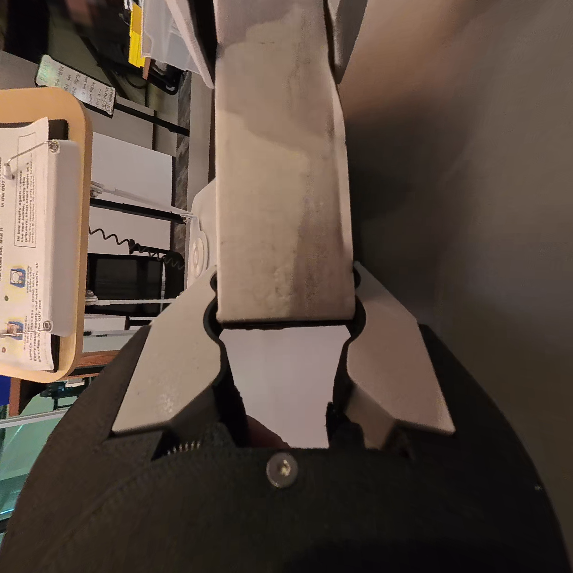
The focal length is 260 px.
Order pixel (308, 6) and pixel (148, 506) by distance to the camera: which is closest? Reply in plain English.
When pixel (308, 6) and pixel (148, 506) are compared by distance to the camera, the closer is pixel (148, 506).
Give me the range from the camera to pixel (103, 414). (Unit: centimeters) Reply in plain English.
Along the camera's viewing axis, pixel (103, 414) is 6.2 centimeters out.
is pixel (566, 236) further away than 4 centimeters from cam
Yes.
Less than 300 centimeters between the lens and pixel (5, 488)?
No.
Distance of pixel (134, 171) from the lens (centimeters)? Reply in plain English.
The z-distance from the camera to pixel (134, 171) is 404.2 centimeters.
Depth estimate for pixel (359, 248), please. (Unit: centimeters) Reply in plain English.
The range from the camera to pixel (359, 248) is 15.8 centimeters.
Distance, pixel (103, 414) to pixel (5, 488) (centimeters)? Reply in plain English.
The real-world distance between pixel (103, 414) and pixel (5, 488) is approximately 624.4 centimeters.
